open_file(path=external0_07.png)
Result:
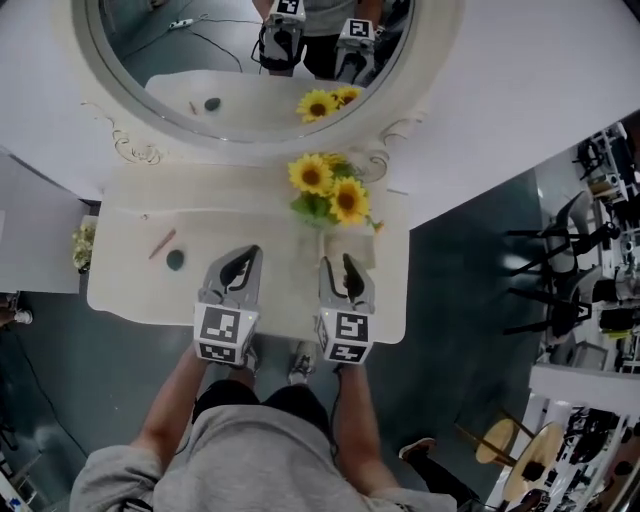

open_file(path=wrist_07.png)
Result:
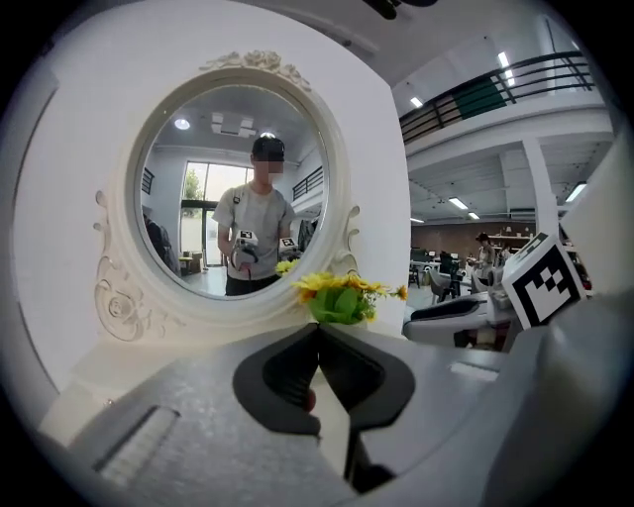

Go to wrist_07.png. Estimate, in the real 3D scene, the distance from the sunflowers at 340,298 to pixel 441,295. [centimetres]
184.1 cm.
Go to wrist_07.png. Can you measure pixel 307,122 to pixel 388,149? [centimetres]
36.8 cm.
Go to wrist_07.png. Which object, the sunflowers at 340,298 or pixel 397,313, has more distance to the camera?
Pixel 397,313.
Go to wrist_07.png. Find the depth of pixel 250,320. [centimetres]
27.4 cm.
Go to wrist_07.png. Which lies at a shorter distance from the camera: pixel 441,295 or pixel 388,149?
Pixel 388,149.
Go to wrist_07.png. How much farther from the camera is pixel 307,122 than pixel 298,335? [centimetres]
25.5 cm.
